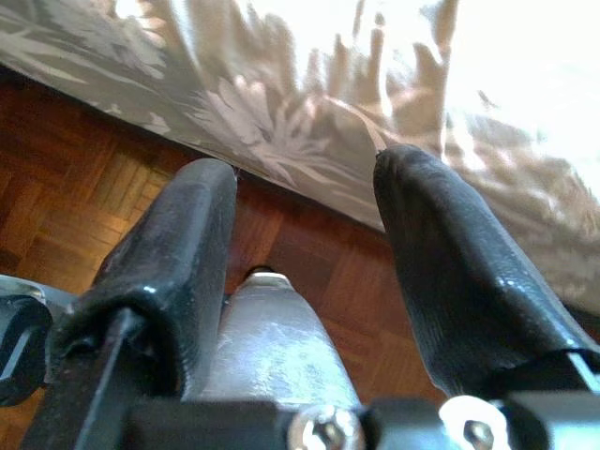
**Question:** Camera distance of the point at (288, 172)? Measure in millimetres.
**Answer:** Close to 456 mm.

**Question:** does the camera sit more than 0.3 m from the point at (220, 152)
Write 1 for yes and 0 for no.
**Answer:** 1

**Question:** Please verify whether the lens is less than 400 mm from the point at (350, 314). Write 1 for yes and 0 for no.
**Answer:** 0

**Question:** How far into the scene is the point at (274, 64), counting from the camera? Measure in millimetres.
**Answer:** Looks like 296 mm.

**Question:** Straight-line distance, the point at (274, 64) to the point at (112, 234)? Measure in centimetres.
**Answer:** I get 53.3 cm.

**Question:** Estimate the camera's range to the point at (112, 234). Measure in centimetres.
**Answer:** It's roughly 69.0 cm from the lens.

